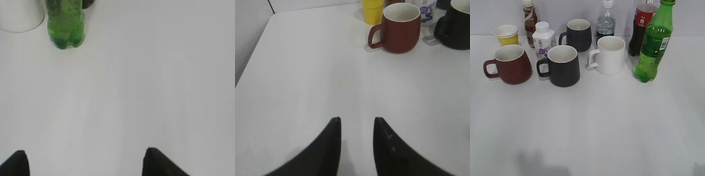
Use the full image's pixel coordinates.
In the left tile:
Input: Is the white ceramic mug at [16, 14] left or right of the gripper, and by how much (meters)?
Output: 0.105 m left.
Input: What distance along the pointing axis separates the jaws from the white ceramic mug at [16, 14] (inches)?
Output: 13.3 in.
